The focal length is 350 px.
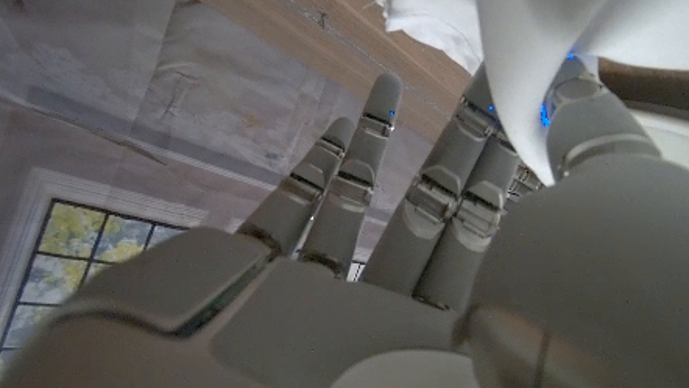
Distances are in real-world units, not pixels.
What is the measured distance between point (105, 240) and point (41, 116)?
0.526 ft

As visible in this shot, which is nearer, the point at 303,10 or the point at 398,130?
the point at 303,10

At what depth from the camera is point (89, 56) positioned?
46.7 centimetres

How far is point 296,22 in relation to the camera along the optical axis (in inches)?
14.59

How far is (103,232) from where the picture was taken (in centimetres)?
52.7

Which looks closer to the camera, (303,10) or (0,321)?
(303,10)

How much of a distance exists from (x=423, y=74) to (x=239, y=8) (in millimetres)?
245

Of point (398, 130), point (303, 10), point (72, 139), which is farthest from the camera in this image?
point (398, 130)

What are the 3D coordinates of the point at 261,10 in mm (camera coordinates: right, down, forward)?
(-85, -182, 392)

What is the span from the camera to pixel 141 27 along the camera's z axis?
485 mm

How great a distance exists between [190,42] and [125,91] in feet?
0.331

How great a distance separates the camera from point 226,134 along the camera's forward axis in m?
0.570

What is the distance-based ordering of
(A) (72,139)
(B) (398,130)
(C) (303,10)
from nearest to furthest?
(C) (303,10) < (A) (72,139) < (B) (398,130)

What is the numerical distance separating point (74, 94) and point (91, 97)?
1.5cm

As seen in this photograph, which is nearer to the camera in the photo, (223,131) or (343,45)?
(343,45)

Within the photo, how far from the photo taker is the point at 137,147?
0.517 m

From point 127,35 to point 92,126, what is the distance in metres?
0.114

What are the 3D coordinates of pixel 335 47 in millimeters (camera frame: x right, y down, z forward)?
(-7, -148, 386)

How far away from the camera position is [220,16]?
0.524 meters

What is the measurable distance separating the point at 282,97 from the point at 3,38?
12.14 inches

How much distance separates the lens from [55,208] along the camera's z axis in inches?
19.48

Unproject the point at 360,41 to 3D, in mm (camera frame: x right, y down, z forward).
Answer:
(17, -131, 325)

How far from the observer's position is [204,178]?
1.871 ft
